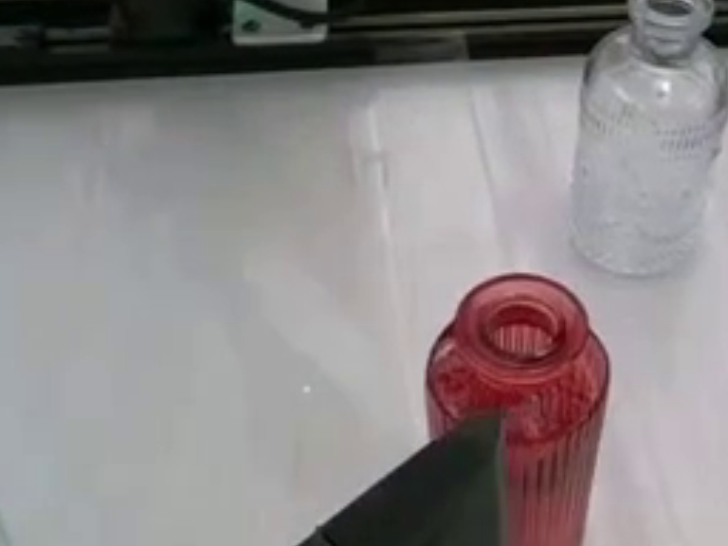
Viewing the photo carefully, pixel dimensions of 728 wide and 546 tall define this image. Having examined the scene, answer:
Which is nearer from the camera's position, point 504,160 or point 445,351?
point 445,351

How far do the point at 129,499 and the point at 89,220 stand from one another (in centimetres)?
16.1

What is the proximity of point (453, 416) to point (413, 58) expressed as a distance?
337 millimetres

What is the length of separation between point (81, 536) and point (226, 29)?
0.955 feet

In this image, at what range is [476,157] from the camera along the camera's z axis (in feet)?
1.611

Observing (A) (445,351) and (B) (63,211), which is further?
(B) (63,211)

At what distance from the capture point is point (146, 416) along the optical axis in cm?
40.1

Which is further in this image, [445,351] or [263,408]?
[263,408]

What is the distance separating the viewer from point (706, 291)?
41.2 centimetres

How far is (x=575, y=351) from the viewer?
240 millimetres

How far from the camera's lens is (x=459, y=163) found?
48.8 centimetres

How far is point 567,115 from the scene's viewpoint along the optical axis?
508mm

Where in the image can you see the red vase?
(518, 436)

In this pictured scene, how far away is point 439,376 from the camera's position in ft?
0.850

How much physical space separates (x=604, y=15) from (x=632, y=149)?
19.3 cm

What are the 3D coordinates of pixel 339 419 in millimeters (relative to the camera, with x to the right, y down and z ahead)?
(-8, 61, 389)

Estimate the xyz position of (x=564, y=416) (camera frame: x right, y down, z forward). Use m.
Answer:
(0.054, 0.039, 0.244)

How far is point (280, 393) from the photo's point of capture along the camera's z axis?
0.401m
